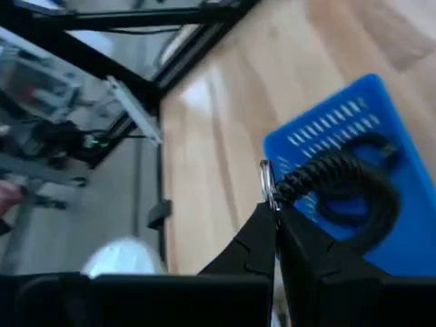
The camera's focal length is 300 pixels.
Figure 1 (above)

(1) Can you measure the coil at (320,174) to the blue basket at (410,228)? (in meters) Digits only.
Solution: 0.154
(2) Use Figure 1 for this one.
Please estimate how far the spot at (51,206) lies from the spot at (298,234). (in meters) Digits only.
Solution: 3.506
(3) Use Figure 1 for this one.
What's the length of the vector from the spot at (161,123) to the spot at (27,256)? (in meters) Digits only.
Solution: 2.967
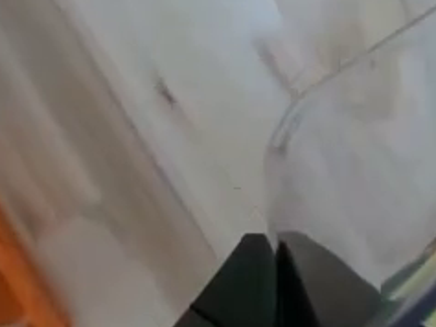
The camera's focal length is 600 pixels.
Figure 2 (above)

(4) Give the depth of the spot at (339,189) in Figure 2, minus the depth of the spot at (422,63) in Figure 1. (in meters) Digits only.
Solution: 0.072
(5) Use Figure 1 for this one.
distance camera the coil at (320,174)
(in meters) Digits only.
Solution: 0.111
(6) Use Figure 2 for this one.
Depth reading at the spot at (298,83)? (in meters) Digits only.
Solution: 0.314
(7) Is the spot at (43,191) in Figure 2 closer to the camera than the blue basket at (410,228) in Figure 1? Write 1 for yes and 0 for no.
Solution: 0
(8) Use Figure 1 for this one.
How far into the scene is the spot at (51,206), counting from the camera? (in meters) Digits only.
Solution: 3.124
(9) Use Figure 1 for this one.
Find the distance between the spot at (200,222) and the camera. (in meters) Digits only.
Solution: 0.403
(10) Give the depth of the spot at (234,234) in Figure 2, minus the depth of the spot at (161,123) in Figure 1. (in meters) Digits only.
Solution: -0.269
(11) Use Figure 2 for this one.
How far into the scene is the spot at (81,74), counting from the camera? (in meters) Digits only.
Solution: 0.315
